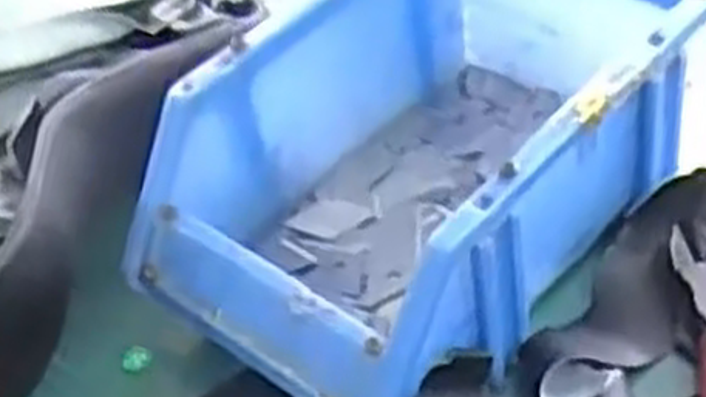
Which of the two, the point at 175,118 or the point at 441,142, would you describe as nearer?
the point at 175,118

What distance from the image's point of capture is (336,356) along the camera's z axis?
1.198 ft

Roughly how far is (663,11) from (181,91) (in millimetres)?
158

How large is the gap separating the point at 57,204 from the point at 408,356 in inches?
5.03

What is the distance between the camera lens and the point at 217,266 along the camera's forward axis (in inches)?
15.62

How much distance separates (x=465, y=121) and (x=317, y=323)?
142 millimetres

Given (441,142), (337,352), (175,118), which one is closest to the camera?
(337,352)

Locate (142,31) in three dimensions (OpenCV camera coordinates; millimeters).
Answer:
(-82, -65, 500)

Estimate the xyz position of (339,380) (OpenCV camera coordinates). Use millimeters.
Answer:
(-4, 54, 363)

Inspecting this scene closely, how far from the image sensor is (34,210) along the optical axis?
0.388 m

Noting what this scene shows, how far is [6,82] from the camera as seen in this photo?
1.556ft

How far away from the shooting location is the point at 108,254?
1.416 feet

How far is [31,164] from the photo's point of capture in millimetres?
402

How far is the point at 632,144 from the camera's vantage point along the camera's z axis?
0.414 meters

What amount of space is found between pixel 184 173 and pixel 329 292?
0.063m

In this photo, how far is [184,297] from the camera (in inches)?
16.10

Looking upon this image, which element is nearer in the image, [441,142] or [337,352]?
[337,352]

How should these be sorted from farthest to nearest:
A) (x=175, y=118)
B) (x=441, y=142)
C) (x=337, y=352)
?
(x=441, y=142)
(x=175, y=118)
(x=337, y=352)

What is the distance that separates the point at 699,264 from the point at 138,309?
19.3 cm

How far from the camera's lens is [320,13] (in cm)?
43.7

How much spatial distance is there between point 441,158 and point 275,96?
70mm

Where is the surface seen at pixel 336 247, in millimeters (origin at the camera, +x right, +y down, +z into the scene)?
(-6, 18, 440)
